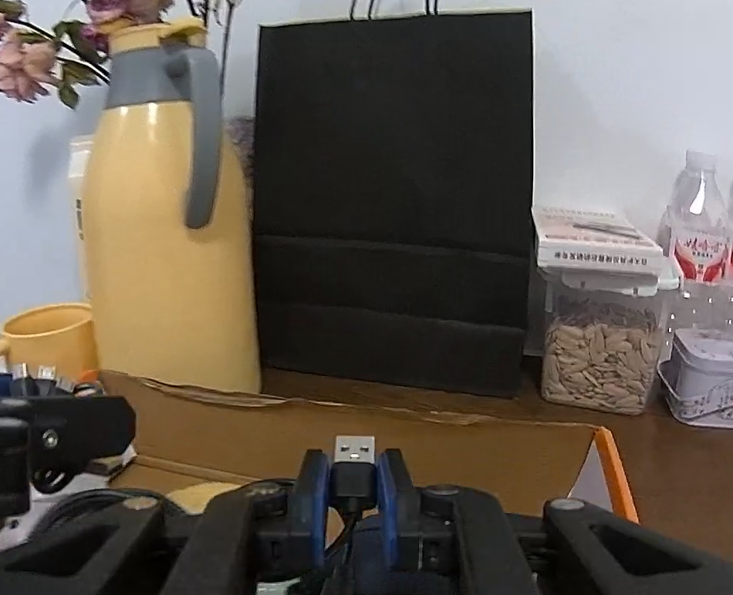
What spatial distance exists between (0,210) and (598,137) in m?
0.849

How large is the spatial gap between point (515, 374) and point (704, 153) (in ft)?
0.903

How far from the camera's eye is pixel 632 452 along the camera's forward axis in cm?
38.9

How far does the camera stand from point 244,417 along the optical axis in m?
0.338

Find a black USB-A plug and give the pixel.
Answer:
(355, 458)

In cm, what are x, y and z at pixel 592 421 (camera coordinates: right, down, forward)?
(18.8, 10.0, 44.1)

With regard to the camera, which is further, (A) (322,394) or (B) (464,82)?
(A) (322,394)

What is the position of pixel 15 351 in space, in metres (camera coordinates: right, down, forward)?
(-0.293, 0.042, 0.415)

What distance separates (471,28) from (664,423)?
361 mm

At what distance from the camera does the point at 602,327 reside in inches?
17.14

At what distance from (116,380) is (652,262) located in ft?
1.275

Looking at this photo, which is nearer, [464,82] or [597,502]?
[597,502]

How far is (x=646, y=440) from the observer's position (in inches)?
15.90

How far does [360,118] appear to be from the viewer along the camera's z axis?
0.476 m

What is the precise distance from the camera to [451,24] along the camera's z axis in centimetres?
42.6

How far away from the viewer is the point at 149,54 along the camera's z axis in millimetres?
378

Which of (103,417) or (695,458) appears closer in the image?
(103,417)

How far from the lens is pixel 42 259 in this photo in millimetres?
770
